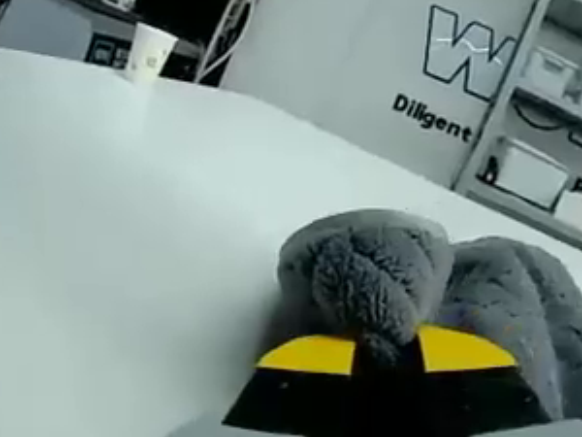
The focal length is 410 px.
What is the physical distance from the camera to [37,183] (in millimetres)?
206

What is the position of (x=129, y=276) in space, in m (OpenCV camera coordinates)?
(-0.075, 0.029, 0.179)

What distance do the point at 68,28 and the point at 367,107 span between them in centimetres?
185.2

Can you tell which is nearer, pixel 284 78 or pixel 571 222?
pixel 571 222

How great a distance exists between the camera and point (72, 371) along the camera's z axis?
11.6 centimetres

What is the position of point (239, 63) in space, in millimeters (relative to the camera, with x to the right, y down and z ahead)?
(-379, -1028, 2641)

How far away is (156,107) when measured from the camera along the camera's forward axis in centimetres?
48.8

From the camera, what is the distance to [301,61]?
252.5cm

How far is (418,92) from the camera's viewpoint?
94.41 inches

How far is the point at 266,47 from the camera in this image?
100.87 inches

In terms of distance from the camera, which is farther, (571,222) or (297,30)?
(297,30)

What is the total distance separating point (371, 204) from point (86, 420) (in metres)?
0.42

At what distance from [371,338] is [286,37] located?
268.5 centimetres

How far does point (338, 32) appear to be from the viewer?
2.41 metres

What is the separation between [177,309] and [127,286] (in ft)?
0.08

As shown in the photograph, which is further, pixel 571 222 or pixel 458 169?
pixel 458 169

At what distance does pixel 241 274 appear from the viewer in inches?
8.79
